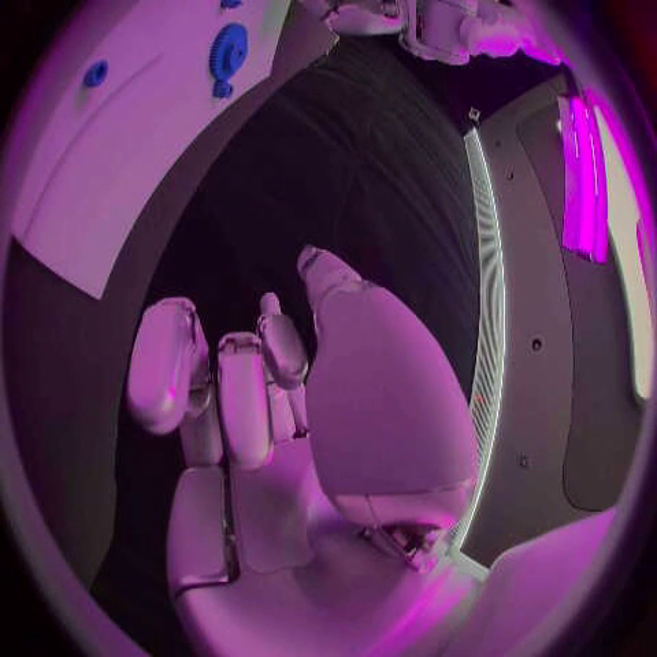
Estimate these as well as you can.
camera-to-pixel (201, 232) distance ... 21.9 centimetres
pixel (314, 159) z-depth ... 28.8 centimetres
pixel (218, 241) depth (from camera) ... 22.8 centimetres
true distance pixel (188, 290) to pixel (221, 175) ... 15.7 centimetres
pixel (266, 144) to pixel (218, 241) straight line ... 17.2 centimetres
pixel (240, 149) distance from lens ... 23.9 centimetres
